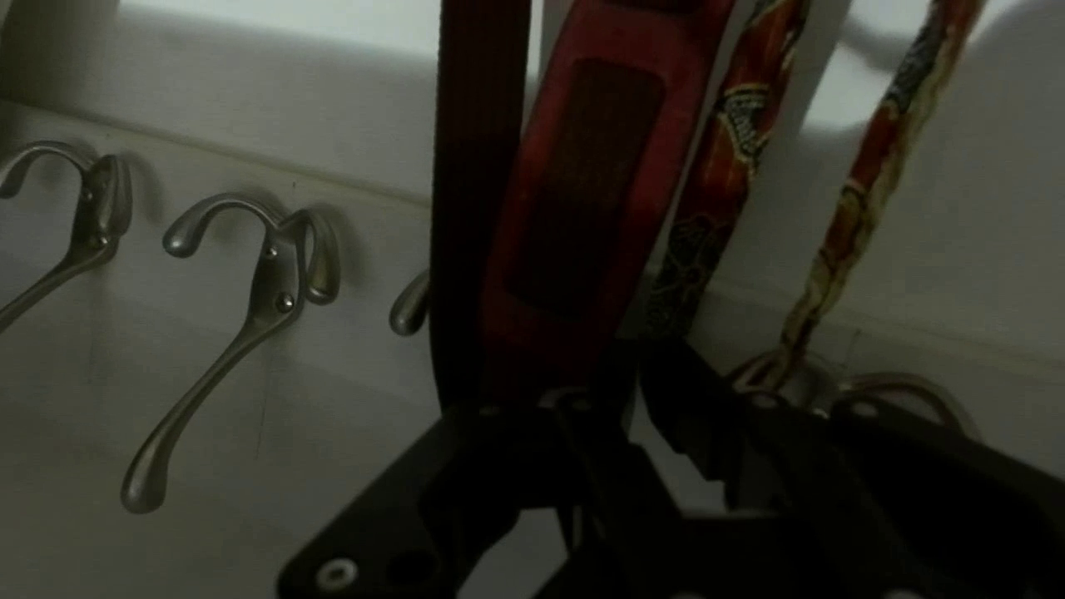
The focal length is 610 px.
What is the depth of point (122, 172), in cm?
23.4
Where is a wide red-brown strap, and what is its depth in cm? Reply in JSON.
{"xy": [741, 121], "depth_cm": 13.7}
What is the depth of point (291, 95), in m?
0.227
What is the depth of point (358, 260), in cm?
20.7
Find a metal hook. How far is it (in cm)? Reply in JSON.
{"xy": [294, 281], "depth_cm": 21.2}
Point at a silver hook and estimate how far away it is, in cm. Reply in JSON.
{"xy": [408, 313], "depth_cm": 17.9}
